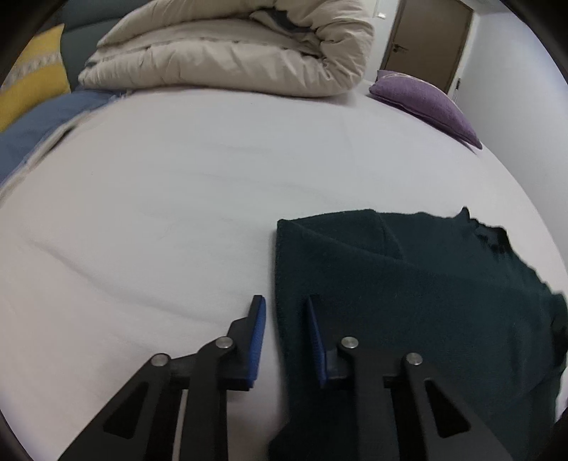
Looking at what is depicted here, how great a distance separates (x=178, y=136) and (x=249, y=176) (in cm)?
12.8

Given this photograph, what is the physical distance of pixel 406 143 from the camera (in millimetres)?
312

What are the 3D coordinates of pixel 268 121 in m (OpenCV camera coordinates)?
(-0.023, -0.169, 0.266)

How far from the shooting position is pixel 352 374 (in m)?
0.062

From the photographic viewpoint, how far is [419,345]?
102 millimetres

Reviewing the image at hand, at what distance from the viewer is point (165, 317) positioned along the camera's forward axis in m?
0.105

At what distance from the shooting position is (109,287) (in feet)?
0.348

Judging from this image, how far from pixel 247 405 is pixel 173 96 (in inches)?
19.59

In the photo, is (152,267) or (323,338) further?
(152,267)

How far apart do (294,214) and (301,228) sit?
0.077ft

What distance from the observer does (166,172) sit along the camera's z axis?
17.7cm

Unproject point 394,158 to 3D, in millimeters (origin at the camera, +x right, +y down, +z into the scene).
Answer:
(151, -119, 259)

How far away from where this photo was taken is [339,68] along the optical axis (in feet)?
0.979

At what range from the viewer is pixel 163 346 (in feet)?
0.311

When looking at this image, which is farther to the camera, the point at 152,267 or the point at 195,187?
the point at 195,187

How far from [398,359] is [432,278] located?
0.089 metres

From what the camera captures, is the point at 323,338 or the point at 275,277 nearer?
the point at 323,338
